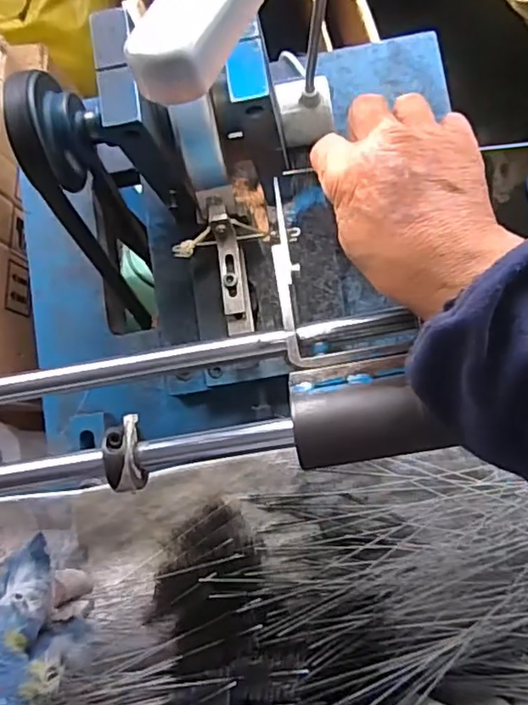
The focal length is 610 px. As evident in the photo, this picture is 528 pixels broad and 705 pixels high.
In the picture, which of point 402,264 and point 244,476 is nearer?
point 402,264

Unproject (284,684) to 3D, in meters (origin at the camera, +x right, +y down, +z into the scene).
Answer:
(0.012, 0.189, 0.344)

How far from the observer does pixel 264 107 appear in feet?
0.988

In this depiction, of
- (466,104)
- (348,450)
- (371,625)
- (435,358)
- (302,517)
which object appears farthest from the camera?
(466,104)

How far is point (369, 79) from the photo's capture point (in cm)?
44.5

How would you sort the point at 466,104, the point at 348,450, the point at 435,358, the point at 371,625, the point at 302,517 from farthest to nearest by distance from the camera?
the point at 466,104 → the point at 302,517 → the point at 371,625 → the point at 348,450 → the point at 435,358

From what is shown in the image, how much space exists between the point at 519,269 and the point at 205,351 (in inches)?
6.75

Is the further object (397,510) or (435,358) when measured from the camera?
(397,510)

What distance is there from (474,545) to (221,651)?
0.544 ft

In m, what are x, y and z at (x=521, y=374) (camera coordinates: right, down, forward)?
(0.101, 0.008, 0.232)

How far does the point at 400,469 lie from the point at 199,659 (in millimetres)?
167

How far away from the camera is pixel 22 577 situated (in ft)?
1.076

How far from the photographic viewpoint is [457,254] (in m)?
0.254

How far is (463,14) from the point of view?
3.426 ft

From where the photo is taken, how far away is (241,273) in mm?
356

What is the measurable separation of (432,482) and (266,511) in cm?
11.4

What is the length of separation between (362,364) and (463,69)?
3.340 feet

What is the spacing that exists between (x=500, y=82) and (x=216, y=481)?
962 mm

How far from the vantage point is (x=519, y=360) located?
0.231 m

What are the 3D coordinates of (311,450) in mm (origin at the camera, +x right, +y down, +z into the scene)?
(23, 48, 292)

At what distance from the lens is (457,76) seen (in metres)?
1.129

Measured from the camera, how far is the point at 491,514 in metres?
0.376

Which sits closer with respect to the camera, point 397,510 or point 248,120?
point 248,120
